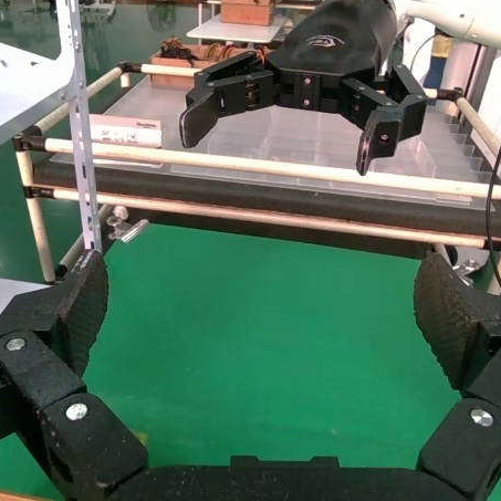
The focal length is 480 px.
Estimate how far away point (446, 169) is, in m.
1.112
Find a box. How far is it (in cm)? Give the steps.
Location: (248, 0)
Edges: (222, 2), (275, 5)
Size in pixels = √((275 − 222)² + (5 − 2)²) = 53 px
Physical size ≈ 33.3 cm
Depth = focal length × physical size ÷ size in pixels = 480 × 33.3 ÷ 53 = 301.6 cm
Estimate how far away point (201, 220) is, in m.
1.060
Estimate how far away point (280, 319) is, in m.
0.676
